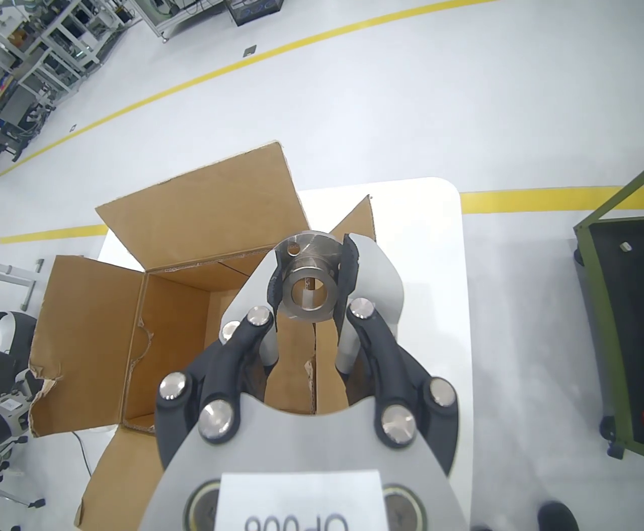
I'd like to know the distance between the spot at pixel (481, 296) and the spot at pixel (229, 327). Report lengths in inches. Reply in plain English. Approximately 39.7 in.
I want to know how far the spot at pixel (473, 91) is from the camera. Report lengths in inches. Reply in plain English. Estimated at 44.7 in.
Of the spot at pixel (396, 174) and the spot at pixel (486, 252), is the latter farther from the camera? no
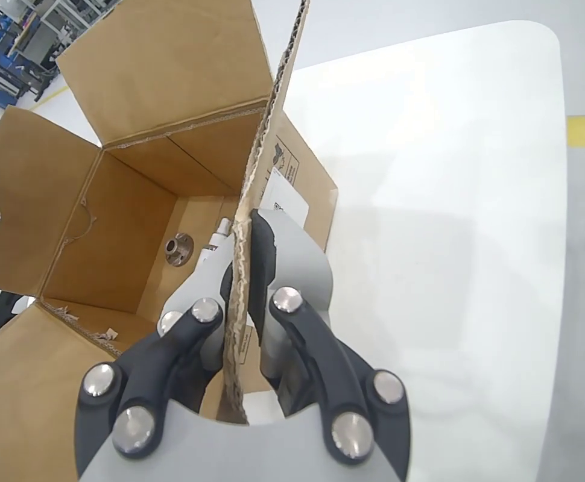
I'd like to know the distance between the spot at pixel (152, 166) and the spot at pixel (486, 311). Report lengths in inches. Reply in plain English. Approximately 16.7 in.
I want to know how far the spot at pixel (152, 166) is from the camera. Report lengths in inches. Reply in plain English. Estimated at 15.4 in.
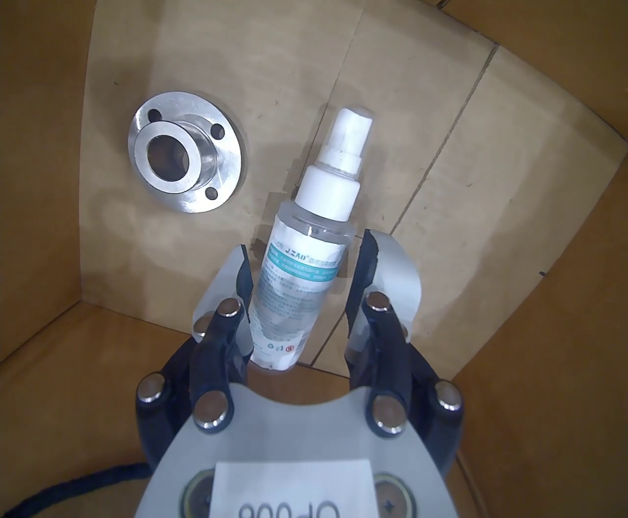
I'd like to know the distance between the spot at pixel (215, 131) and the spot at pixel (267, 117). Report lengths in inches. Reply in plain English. Approximately 1.0 in.
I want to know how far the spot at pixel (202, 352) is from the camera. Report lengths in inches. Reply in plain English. Estimated at 2.9 in.
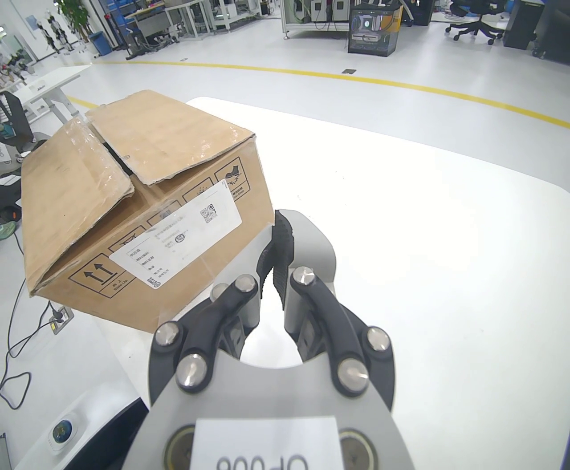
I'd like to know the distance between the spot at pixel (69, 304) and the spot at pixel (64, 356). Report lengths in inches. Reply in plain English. Approximately 44.9 in.
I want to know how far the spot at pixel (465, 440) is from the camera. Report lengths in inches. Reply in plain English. Estimated at 6.6 in.
